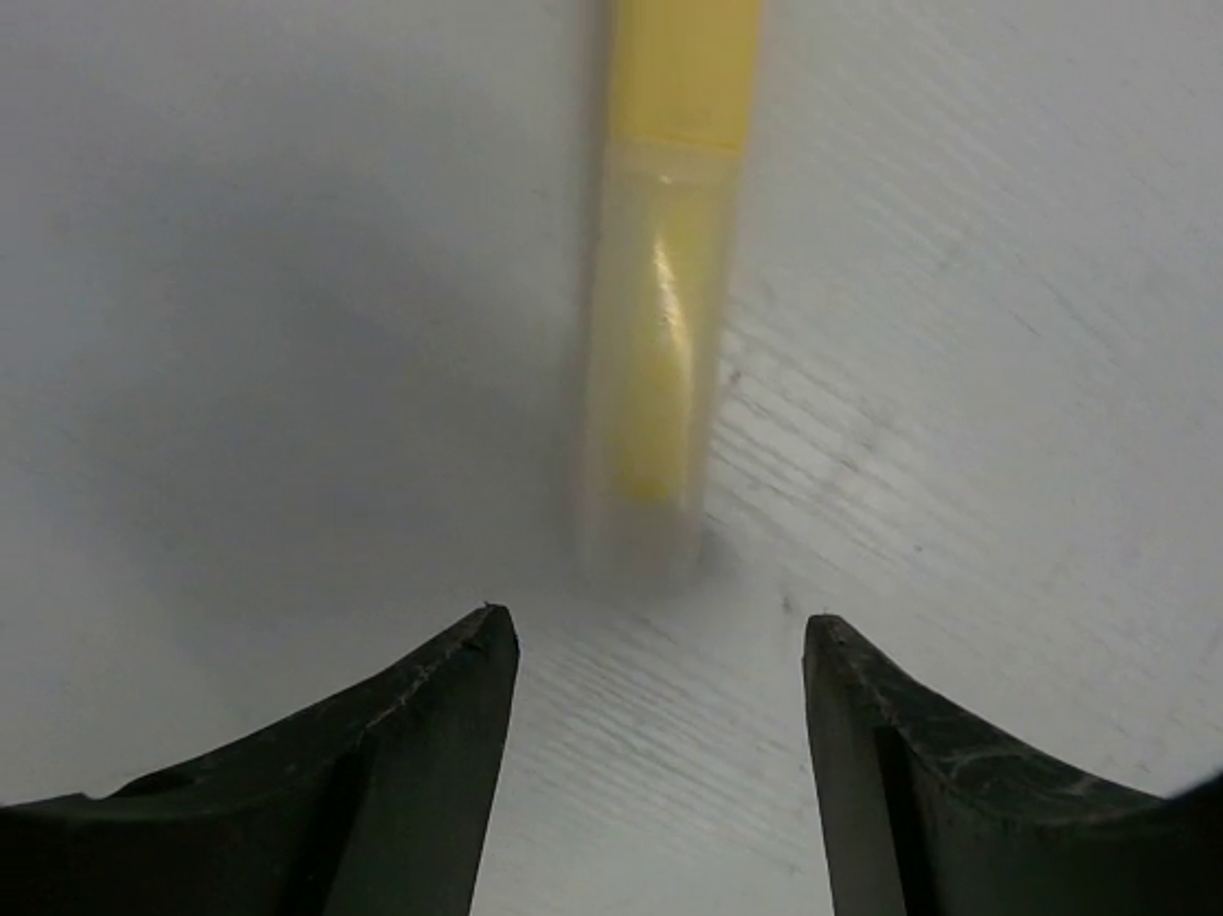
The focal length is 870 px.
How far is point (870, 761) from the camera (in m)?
0.093
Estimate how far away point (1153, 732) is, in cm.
21.0
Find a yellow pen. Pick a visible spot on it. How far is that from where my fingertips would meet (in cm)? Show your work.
Where the fingertips would meet: pixel (655, 632), depth ≈ 14.9 cm
Yellow pen: pixel (686, 53), depth ≈ 14.1 cm
Ahead = object depth − fingertip depth = 14.1 − 14.9 = -0.8 cm
Right of the fingertips ≈ 0.5 cm
Down from the fingertips ≈ -9.6 cm
Straight-line distance = √(ahead² + right² + down²) = √((-0.8)² + 0.5² + (-9.6)²) = 9.6 cm
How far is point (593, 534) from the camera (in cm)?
17.0
